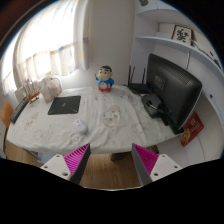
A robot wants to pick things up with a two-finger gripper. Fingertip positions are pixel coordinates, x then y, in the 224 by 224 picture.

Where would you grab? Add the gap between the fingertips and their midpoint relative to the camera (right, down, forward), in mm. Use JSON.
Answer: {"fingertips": [[74, 129], [87, 122]], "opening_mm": 84, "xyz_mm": [-177, 84, 470]}

